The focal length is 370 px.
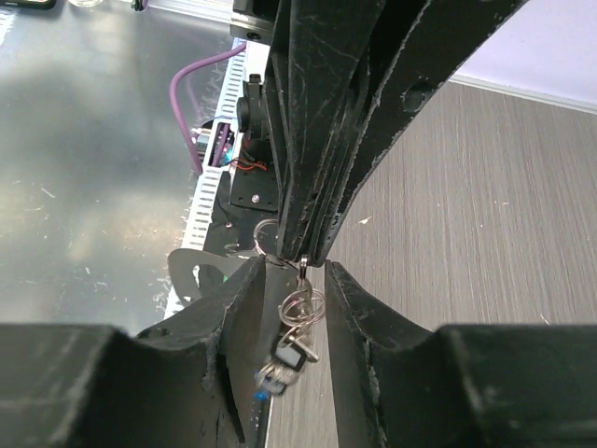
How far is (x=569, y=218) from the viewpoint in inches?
23.40

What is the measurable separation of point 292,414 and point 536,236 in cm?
45.6

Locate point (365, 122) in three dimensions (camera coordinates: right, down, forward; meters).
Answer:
(0.019, -0.030, 0.109)

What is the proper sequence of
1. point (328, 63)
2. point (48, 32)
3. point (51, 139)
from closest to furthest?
point (328, 63), point (51, 139), point (48, 32)

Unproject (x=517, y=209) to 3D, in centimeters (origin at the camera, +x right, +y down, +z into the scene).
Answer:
(35.0, -2.3, 58.4)

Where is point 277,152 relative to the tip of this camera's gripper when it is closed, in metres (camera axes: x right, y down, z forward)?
(-0.007, -0.048, 0.004)

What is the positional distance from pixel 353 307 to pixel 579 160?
0.76 metres

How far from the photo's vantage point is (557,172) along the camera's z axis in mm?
632

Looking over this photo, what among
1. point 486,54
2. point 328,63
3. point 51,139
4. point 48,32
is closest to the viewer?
point 328,63

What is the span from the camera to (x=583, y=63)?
2.293ft

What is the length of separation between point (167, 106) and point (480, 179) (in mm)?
509

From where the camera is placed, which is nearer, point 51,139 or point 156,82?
point 51,139

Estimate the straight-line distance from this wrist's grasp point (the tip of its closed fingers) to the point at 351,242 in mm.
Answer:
369

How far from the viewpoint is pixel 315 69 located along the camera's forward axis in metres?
0.10

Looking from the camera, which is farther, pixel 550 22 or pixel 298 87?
pixel 550 22

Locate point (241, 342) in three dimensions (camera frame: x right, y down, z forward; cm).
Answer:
(-1.4, 2.9, 8.9)

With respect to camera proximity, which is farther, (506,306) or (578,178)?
(578,178)

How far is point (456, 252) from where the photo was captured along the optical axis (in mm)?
533

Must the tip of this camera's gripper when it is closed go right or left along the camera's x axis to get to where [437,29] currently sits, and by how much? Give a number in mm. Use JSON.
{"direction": "right", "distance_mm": 36}

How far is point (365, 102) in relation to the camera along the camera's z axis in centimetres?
10.5

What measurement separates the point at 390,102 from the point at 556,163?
0.69m

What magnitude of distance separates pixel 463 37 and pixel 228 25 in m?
0.65

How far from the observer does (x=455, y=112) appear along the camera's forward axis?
648mm

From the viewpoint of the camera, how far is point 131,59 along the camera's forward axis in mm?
573

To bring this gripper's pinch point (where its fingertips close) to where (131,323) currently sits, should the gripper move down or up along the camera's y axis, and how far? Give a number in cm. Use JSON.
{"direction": "down", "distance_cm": 9.8}

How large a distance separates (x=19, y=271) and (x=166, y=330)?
0.46m

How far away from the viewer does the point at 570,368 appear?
0.03 meters
